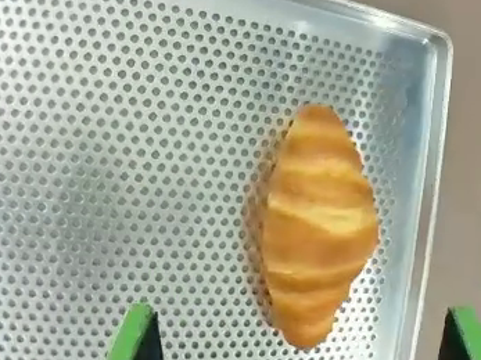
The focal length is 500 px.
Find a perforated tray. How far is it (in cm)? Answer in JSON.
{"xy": [20, 112], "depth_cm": 24.2}
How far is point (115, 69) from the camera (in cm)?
26.2
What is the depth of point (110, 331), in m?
0.272
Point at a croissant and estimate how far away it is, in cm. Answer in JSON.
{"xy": [320, 226], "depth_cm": 26.6}
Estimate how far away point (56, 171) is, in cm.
25.3
